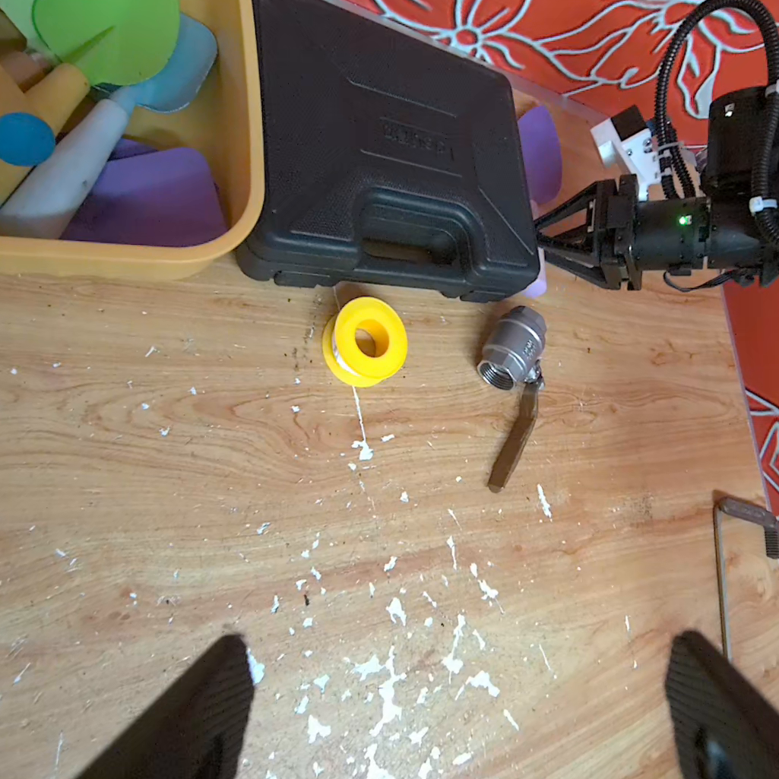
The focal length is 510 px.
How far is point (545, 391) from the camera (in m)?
0.485
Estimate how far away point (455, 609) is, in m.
0.385
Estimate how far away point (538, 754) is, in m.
0.396
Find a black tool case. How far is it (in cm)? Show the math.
Pixel: (394, 153)
Edge pixels: (385, 283), (400, 31)
Apparent size = √((400 - 385)² + (283 - 31)²) = 252 px
Physical size ≈ 18.9 cm
Depth = focal length · physical size / apparent size = 510 · 18.9 / 252 = 38.2 cm
